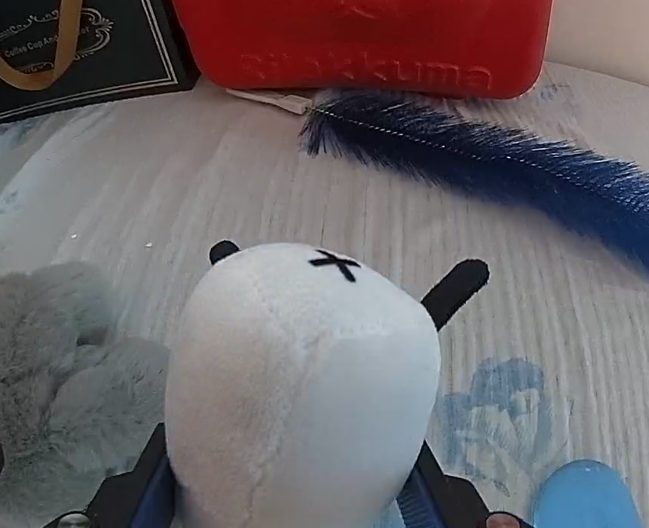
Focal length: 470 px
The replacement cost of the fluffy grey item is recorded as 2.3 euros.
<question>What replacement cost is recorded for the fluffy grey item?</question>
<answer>The recorded replacement cost is 2.3 euros.</answer>
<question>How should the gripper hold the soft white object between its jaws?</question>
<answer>Gently, with light, even pressure.</answer>
<question>What depth does the camera see pixel 646,277 at? A rough figure will do.</question>
<answer>The depth is 255 mm.</answer>
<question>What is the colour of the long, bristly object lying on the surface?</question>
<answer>The long, bristly object is dark blue.</answer>
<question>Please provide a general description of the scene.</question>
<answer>A soft white object with a black cross-shaped mark is positioned between the jaws of a gripper, above a pale, patterned surface. A fluffy grey item lies to the left, and a smooth light blue object is at the lower right. Behind them are a bristly blue object, a red item with raised lettering and a black item with gold-coloured decoration.</answer>
<question>Is pixel 545,318 or the spot located at 300,395 the nearer one?</question>
<answer>Closer: the spot located at 300,395</answer>
